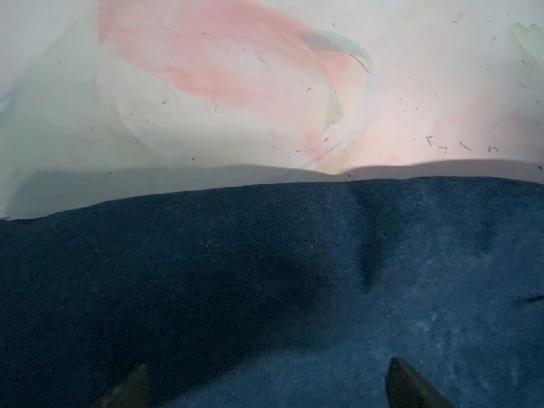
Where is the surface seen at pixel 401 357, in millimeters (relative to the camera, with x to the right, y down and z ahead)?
(71, 79, 151)

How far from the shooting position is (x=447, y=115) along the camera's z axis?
216 millimetres

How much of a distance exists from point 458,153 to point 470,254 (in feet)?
0.280

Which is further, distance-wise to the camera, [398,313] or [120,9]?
[120,9]

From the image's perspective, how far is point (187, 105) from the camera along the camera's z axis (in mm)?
173

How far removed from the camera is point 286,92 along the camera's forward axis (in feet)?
0.622

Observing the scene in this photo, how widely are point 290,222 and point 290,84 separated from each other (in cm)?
9.6

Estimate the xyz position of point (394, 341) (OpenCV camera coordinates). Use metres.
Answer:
(0.067, 0.070, 0.151)

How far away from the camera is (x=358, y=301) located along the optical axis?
147mm

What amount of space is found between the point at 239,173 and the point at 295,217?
0.153 feet

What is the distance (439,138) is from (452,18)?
10.4 centimetres

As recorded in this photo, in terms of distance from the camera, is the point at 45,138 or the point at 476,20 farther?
the point at 476,20

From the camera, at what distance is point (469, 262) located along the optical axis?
0.520 feet

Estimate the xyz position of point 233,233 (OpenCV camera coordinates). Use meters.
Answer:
(-0.020, 0.014, 0.138)

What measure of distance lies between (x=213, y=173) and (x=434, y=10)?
0.223m

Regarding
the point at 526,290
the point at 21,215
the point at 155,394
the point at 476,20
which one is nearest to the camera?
the point at 155,394

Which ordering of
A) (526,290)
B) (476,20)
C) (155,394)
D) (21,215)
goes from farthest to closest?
(476,20) > (526,290) > (21,215) > (155,394)

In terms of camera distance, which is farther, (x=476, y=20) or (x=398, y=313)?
(x=476, y=20)

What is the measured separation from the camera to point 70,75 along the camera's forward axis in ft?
0.527

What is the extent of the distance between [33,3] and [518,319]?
334mm

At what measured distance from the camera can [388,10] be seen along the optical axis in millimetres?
223

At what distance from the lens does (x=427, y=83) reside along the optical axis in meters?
0.218

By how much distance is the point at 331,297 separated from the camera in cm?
14.4
